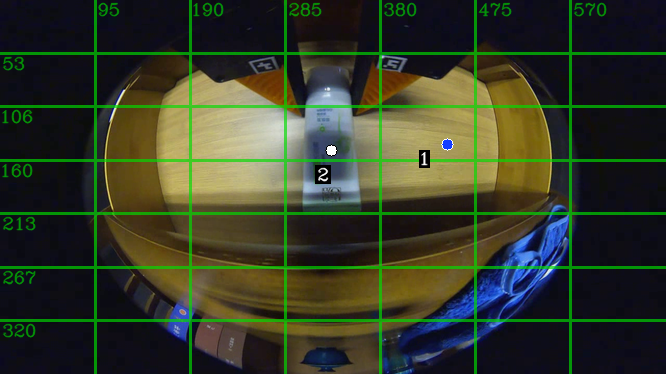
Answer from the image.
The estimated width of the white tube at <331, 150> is 30 millimeters.
